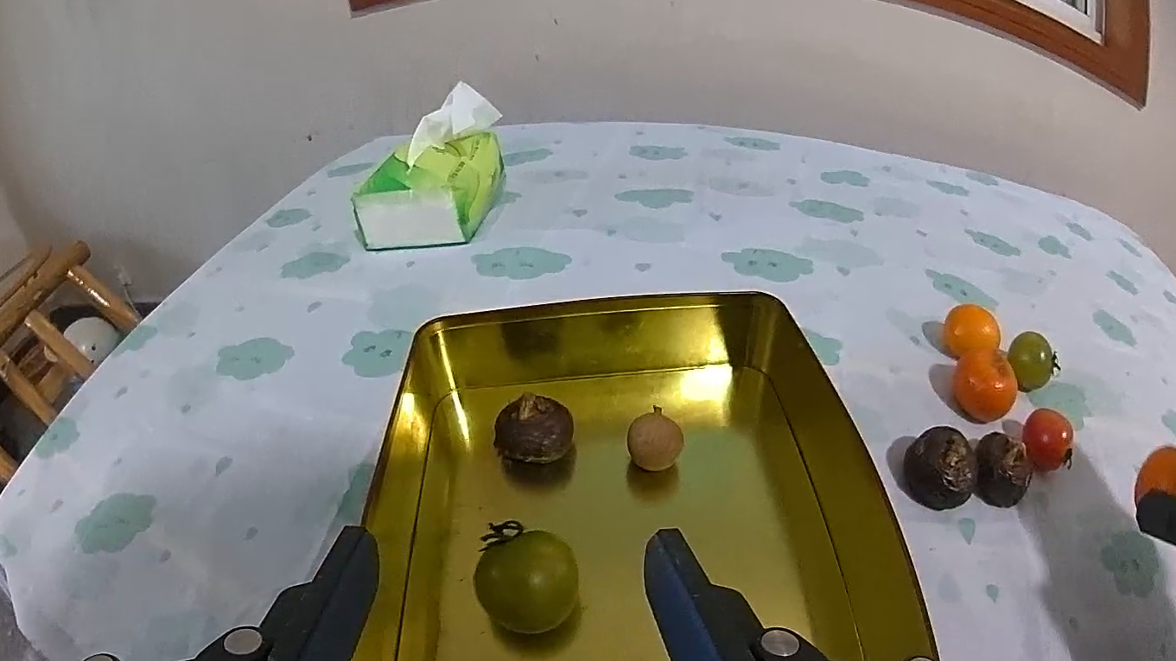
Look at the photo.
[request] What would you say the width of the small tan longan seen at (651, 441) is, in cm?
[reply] 2.6 cm
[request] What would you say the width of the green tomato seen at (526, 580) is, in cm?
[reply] 3.6 cm
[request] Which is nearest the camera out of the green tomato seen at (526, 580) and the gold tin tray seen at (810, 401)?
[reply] the green tomato
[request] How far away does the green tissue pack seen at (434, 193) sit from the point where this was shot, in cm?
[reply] 38.3 cm
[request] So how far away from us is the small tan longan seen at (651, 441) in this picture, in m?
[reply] 0.215 m
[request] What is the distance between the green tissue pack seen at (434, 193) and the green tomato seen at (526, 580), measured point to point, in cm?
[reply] 31.1 cm
